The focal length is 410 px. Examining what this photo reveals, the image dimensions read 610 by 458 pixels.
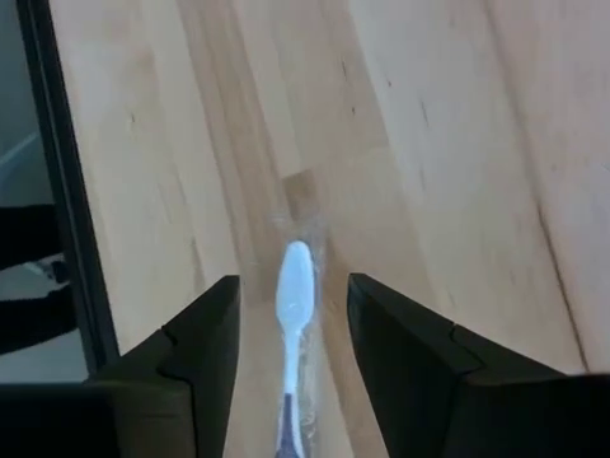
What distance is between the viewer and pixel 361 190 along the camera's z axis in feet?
0.519

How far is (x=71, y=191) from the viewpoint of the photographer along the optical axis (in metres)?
0.192

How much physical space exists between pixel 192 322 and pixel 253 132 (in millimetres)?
110

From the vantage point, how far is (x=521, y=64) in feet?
0.477

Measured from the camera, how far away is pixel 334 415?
0.524ft

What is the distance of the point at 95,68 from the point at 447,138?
0.162m

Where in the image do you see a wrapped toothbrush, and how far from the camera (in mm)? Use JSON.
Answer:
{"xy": [294, 286], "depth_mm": 155}

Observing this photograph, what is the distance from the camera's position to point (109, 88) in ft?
0.612

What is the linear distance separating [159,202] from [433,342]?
142 mm

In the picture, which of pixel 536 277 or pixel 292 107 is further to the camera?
pixel 292 107

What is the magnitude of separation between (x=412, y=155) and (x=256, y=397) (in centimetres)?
11.2

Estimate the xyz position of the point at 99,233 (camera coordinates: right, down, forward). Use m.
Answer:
(-0.098, 0.002, 0.187)

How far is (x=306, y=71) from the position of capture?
0.163 metres

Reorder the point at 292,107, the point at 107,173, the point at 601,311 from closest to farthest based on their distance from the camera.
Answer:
the point at 601,311, the point at 292,107, the point at 107,173

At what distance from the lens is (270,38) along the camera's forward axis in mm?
167

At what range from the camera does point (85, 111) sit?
0.623ft

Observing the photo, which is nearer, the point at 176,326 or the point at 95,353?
the point at 176,326

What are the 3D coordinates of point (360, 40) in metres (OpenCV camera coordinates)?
(0.020, -0.071, 0.158)
